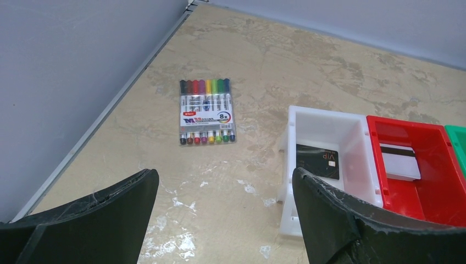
Q1. Which side of the silver-grey card near x=401, y=162 needs a block so the black card near x=317, y=160 can't slide sideways into it, right or left, from the camera's view? Answer in JSON.
A1. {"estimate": "left"}

Q2. Suppose the picture is rotated 270 degrees clockwise. Is the white bin near x=324, y=111 then in the bottom or top half? Answer in JSON.
A2. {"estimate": "top"}

